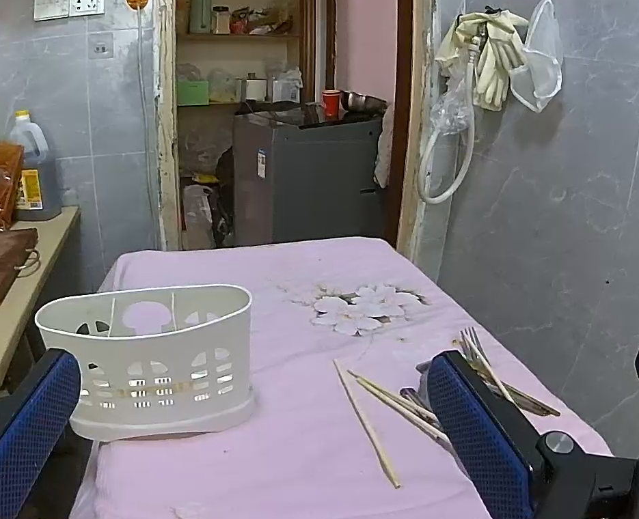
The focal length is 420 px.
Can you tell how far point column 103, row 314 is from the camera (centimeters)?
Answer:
35 centimeters
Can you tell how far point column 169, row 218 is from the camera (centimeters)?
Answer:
101 centimeters
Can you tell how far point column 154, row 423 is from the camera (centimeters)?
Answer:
34 centimeters
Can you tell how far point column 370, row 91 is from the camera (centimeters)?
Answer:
173 centimeters
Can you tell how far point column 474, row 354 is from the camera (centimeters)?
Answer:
50 centimeters
